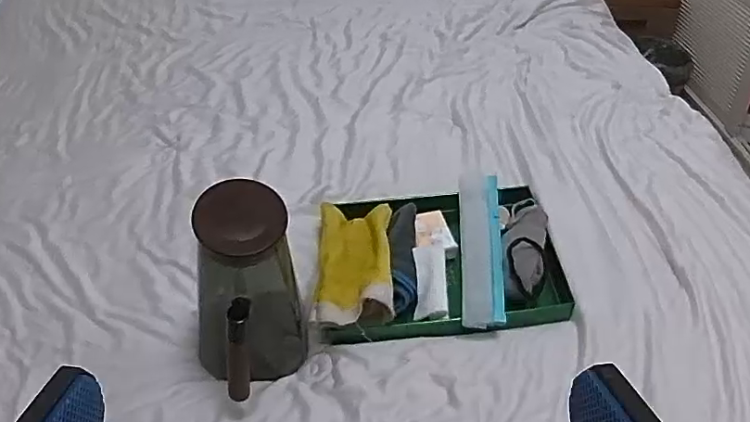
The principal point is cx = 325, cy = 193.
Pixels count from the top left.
Question: What is the position of the pale hem expressed in the camera frame? Axes: x right, y up, z backward. Answer in inches.
Answer: (0.1, -4.8, -25.0)

Question: Give the dark brown round lid's coordinates in the camera frame, in inches, with axes x right, y up, z backward.
Answer: (-3.3, -0.5, -20.2)

